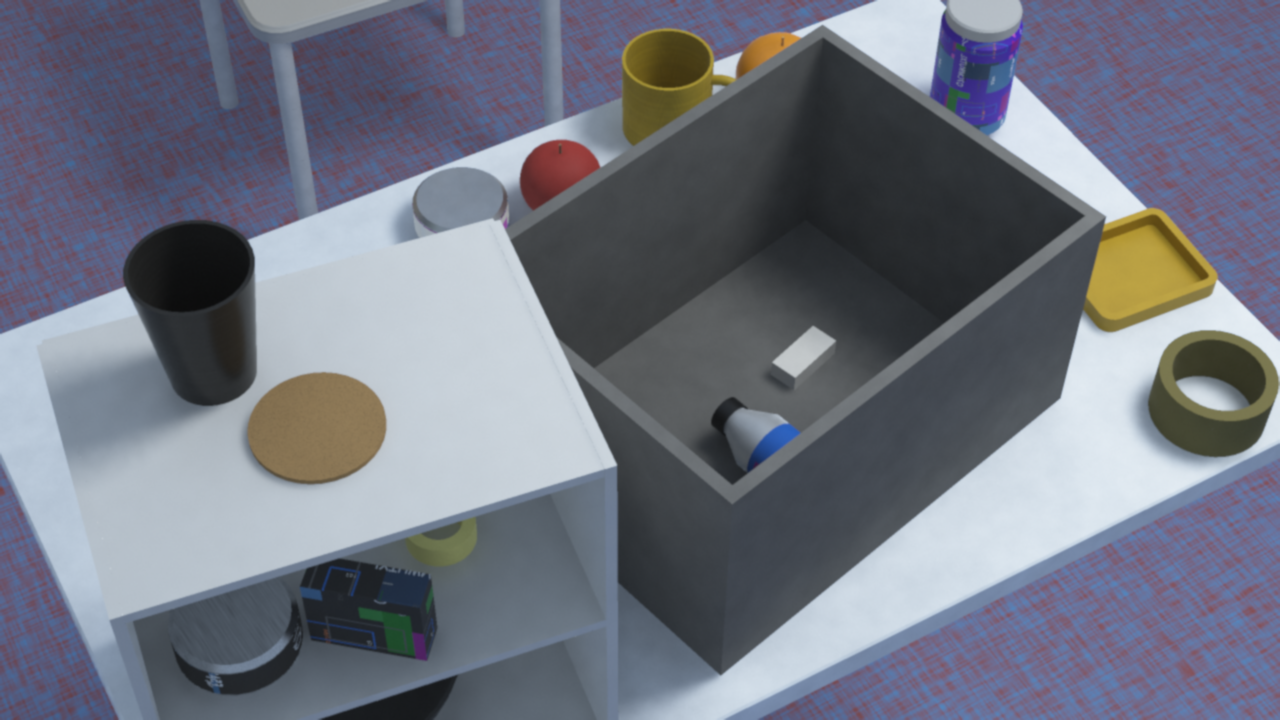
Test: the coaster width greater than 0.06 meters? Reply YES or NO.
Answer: YES
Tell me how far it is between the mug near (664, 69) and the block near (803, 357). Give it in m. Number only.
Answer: 0.36
